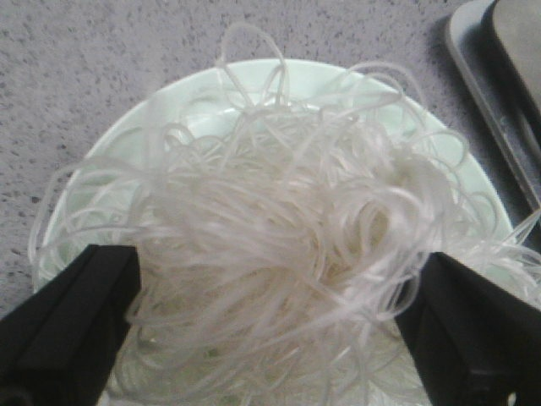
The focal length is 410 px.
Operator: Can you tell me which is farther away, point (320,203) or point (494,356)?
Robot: point (320,203)
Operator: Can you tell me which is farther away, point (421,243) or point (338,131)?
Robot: point (338,131)
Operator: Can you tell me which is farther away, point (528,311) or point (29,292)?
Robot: point (29,292)
